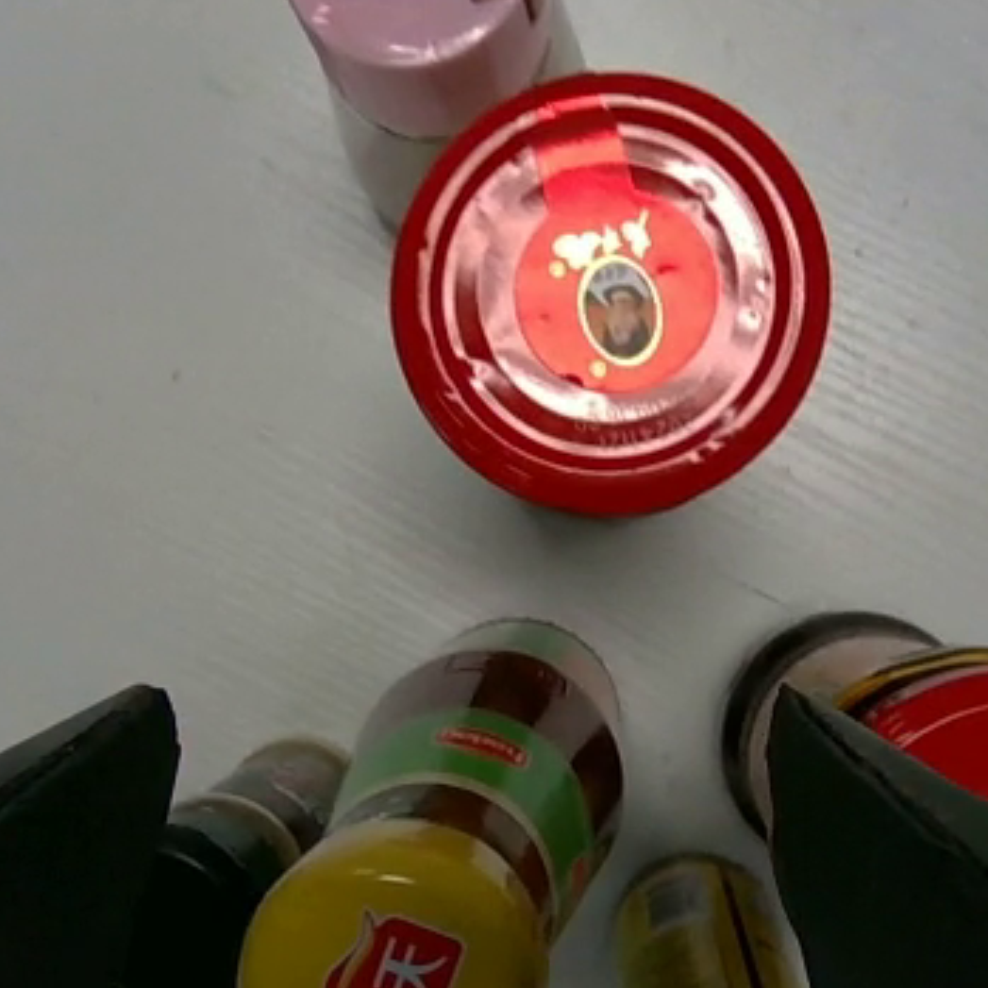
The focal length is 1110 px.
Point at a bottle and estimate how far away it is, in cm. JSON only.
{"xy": [392, 978], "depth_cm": 11.4}
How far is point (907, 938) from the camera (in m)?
0.099
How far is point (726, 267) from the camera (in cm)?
16.2
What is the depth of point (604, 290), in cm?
16.4
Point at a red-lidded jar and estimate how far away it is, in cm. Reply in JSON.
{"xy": [612, 256], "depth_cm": 16.3}
